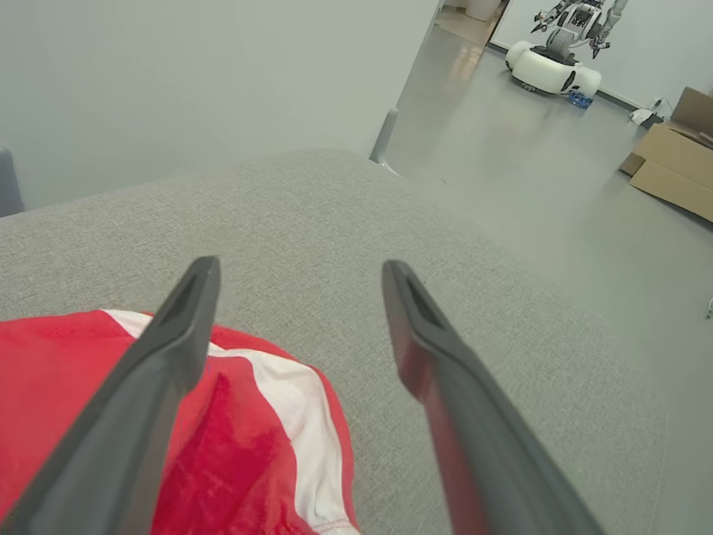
Q1. How much further from the camera does the cardboard box seen at <710, 170> appear to be than pixel <452, 467>?
A1. roughly 7.1 feet

Q2. How far from the camera would you say pixel <347, 290> is?
A2. roughly 1.1 feet

Q3. please estimate depth for pixel <554, 124>
A3. roughly 9.1 feet

Q4. Assess if pixel <702, 112> is at a larger distance from the camera than pixel <676, 342>.
A4. yes

Q5. Looking at this photo, is pixel <591, 173> farther from the camera than pixel <327, 16>?
A5. yes

